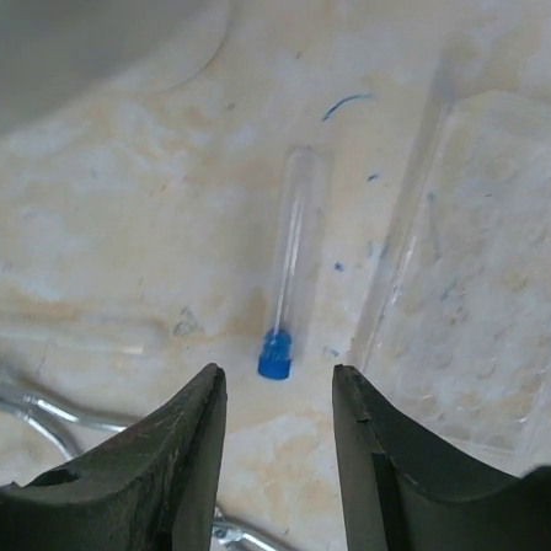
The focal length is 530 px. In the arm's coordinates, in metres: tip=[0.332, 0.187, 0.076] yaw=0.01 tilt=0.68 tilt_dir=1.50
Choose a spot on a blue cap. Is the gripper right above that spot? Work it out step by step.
Blue cap: pixel (274, 357)
Spot straight below the gripper: (274, 322)
Error right in the picture ≈ 0.000 m
Error up in the picture ≈ -0.011 m
Picture right, in the arm's axes = (cos(yaw), sin(yaw)) = (cos(0.01), sin(0.01)) = (1.000, 0.010)
Picture up, in the arm's axes = (-sin(yaw), cos(yaw)) = (-0.010, 1.000)
Move = error right × picture right + error up × picture up = 0.000 × (1.000, 0.010) + (-0.011) × (-0.010, 1.000) = (0.000, -0.011) m
Goal = tip + move = (0.332, 0.187) + (0.000, -0.011) = (0.332, 0.176) m
Length of the move = √(0.000² + (-0.011)²) = 0.011 m
Lined up (within 0.02 m)? 0.011 < 0.02, so yes
